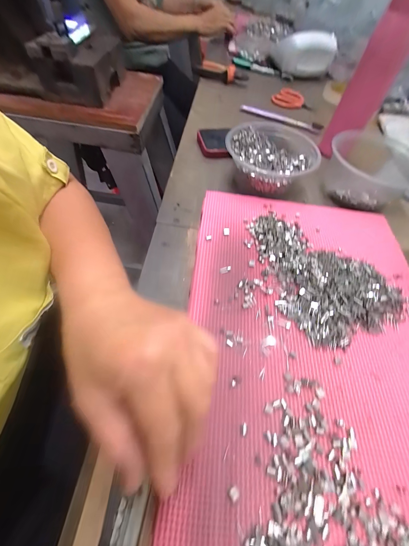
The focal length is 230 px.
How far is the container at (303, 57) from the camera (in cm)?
68.8
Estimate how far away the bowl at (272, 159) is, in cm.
36.9
